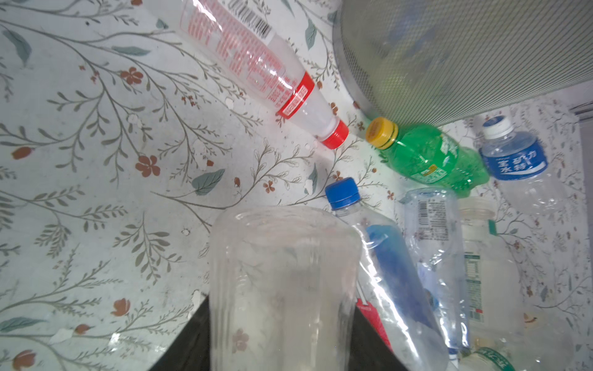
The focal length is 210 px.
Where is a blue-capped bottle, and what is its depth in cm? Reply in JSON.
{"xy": [511, 151], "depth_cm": 31.0}
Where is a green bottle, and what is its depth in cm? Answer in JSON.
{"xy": [423, 153], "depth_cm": 22.5}
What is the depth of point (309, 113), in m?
0.197
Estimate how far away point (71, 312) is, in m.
0.148
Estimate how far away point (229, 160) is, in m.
0.199
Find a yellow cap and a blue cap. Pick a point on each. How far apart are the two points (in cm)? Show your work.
Yellow cap: at (381, 130), depth: about 21.9 cm
Blue cap: at (342, 195), depth: about 19.1 cm
Gap across the image: about 8.0 cm
Depth gap = 21.9 - 19.1 = 2.8 cm
Straight-line distance = sqrt(gap across the image^2 + depth gap^2) = sqrt(8.0^2 + 2.8^2) = 8.5 cm
